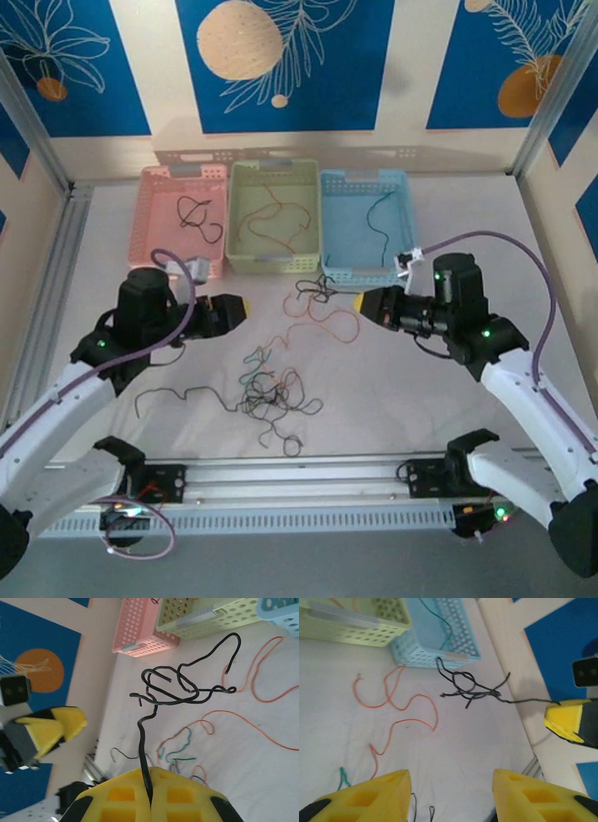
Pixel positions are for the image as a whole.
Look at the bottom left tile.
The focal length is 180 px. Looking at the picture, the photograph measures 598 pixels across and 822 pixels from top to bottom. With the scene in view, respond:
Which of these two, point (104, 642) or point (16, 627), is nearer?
point (16, 627)

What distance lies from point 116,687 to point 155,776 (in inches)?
24.37

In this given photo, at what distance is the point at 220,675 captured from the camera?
326mm

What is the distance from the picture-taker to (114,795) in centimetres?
7.0

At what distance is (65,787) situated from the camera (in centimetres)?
47.7

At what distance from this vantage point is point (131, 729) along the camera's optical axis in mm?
540

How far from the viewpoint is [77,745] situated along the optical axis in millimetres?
776

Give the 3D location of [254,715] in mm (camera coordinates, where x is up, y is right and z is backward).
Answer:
(-8, 155, -267)

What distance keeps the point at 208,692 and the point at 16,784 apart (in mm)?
744

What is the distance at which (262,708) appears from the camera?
26.0cm

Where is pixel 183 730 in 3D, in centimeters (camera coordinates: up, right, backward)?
(-4.1, 7.1, -37.4)

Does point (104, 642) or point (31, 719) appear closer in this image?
point (31, 719)

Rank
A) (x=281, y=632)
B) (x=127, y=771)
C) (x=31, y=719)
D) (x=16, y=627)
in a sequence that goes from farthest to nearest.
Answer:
(x=16, y=627) → (x=127, y=771) → (x=281, y=632) → (x=31, y=719)

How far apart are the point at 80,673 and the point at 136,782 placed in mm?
755

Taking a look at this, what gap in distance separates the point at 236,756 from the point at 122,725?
1.237 feet

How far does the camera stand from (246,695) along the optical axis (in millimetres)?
281

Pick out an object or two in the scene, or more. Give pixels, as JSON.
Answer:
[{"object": "black cable", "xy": [141, 738]}]

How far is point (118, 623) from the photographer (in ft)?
1.800
